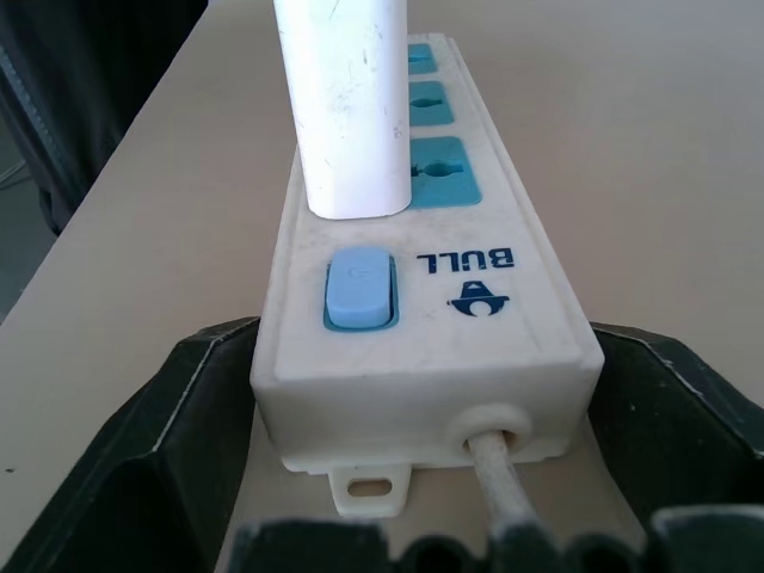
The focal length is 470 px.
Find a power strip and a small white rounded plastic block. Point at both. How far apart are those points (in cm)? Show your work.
Power strip: pixel (484, 346), depth ≈ 7.2 cm
Small white rounded plastic block: pixel (346, 59), depth ≈ 7.5 cm
Gap across the image ≈ 5.0 cm
Depth gap = 7.5 - 7.2 = 0.3 cm
Distance = sqrt(gap across the image^2 + depth gap^2) = sqrt(5.0^2 + 0.3^2) = 5.0 cm
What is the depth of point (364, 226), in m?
0.094
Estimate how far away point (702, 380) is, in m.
0.066
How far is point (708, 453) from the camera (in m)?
0.060
